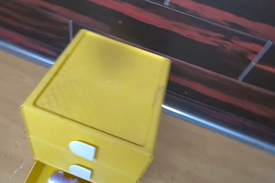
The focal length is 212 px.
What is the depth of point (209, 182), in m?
0.512
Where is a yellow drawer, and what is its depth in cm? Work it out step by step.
Location: (99, 92)
Edge pixels: (28, 136), (141, 177)
Size in the image = √((141 - 28)² + (177 - 136)²) = 120 px
Physical size ≈ 18.6 cm
Distance = focal length × physical size / size in the image = 212 × 18.6 / 120 = 32.9 cm
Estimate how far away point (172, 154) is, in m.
0.542
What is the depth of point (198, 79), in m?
0.562
